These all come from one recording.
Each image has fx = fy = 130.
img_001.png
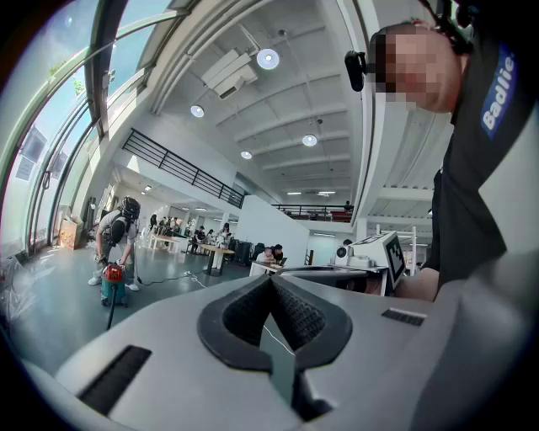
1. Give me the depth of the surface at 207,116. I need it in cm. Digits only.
495
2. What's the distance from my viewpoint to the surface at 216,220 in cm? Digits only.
793
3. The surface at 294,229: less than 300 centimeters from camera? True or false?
false
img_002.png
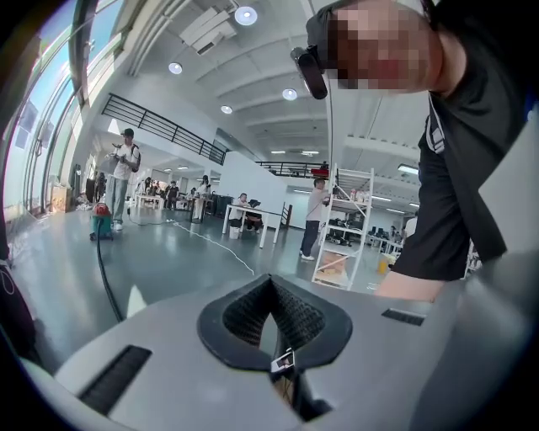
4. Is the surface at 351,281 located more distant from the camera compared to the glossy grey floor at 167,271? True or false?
true
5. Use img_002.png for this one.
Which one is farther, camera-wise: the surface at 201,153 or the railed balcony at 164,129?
surface at 201,153
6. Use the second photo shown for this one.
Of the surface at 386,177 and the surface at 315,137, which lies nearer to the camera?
surface at 386,177
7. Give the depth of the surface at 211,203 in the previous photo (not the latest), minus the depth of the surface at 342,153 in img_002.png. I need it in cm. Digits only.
318
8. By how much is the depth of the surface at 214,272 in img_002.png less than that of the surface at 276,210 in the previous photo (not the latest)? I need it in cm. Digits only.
473
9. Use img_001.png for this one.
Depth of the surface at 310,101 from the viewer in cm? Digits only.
372
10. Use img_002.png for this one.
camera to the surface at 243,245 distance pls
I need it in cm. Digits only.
250
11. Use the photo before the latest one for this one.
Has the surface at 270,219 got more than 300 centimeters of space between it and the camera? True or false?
true
